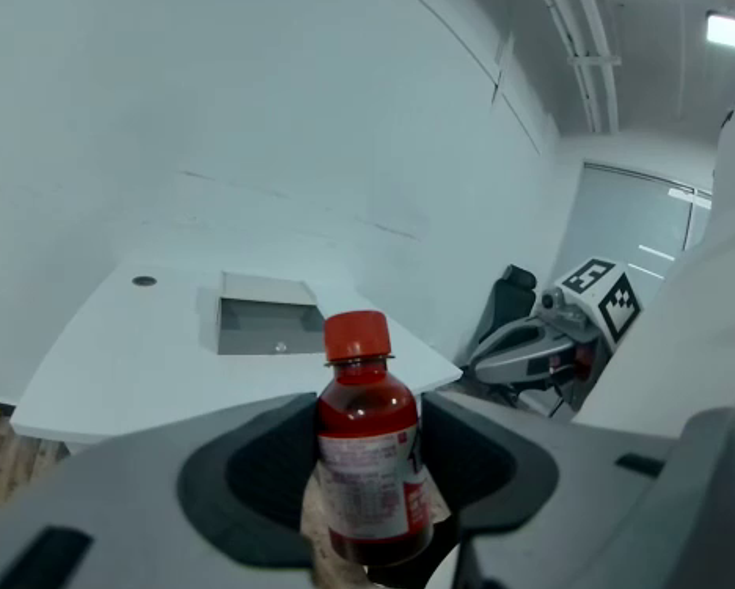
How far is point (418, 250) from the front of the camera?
1137 millimetres

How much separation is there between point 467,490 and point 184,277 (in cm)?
75.2

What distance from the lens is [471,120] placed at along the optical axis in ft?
3.278

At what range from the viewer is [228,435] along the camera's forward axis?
0.175 feet

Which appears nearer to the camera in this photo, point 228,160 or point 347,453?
point 347,453

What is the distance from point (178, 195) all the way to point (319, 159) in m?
0.446

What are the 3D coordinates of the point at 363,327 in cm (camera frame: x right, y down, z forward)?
(-0.2, 1.4, 9.6)

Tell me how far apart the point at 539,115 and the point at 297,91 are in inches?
75.69

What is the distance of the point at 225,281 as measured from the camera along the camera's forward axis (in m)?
0.495

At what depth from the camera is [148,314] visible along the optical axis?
37.1 cm

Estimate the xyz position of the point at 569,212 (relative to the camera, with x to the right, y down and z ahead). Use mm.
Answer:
(1942, -761, 1789)

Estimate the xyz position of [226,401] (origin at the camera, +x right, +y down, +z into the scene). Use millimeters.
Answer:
(-192, 149, 286)

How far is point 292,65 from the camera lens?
0.524m

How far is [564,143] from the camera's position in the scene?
166.0 centimetres

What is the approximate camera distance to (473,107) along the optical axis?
3.196 feet

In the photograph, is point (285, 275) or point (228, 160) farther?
point (285, 275)

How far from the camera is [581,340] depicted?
18.3 centimetres

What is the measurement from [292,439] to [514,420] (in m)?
0.071

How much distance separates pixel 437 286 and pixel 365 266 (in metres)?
0.545

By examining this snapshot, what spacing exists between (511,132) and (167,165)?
180.1cm

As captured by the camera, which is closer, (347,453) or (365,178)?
(347,453)

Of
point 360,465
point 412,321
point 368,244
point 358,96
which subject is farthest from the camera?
point 412,321

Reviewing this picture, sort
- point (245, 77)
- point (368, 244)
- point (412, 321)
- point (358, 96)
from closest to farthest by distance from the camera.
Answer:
point (245, 77), point (358, 96), point (368, 244), point (412, 321)
